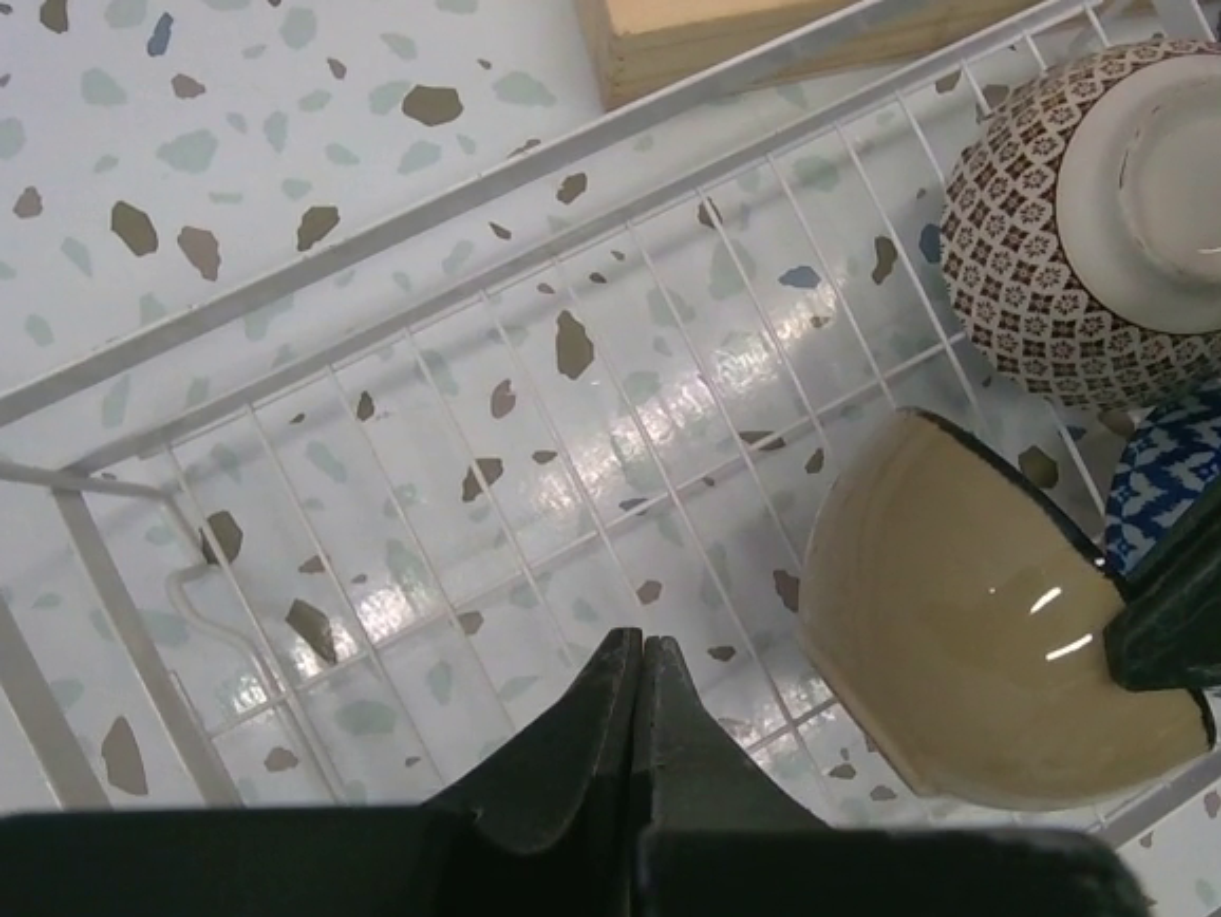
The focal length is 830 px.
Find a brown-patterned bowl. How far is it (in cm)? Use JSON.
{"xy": [1137, 216], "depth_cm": 21.5}
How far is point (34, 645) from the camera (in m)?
0.27
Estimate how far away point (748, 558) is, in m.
0.31
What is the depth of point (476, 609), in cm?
29.5
